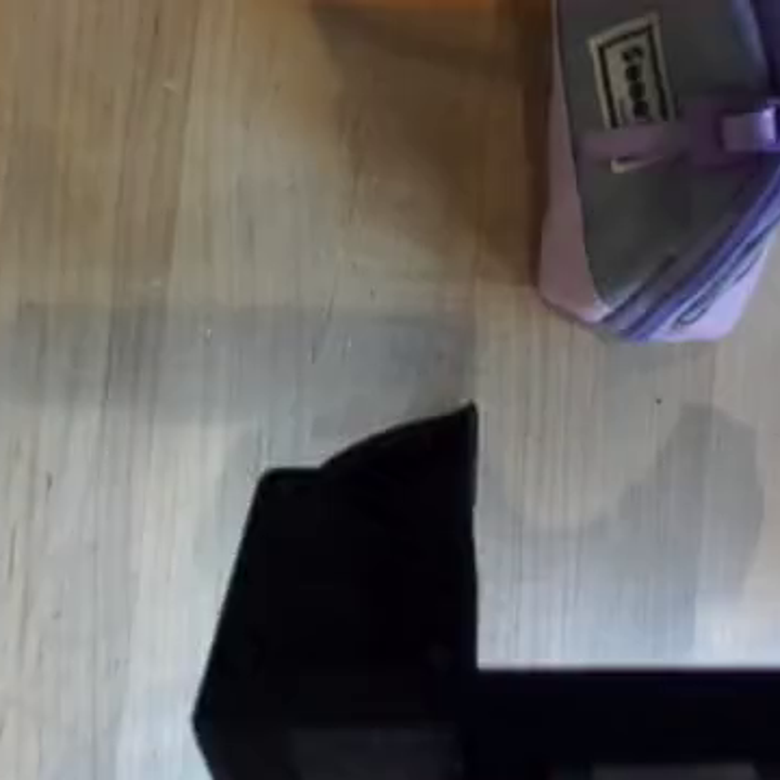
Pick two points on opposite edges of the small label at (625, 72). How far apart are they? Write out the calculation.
Real size ≈ 2.1 cm
Edge pixels: (597, 78), (666, 66)
Apparent size = sqrt((666 - 597)^2 + (78 - 66)^2) = 70 px
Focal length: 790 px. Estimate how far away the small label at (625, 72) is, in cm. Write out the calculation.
Depth = focal length * real size / apparent size = 790 * 2.1 / 70 = 23.7 cm
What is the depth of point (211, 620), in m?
0.237
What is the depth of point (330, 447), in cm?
24.8
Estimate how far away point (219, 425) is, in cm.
23.9
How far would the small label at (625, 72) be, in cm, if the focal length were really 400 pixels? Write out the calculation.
Depth = focal length * real size / apparent size = 400 * 2.1 / 70 = 12.0 cm
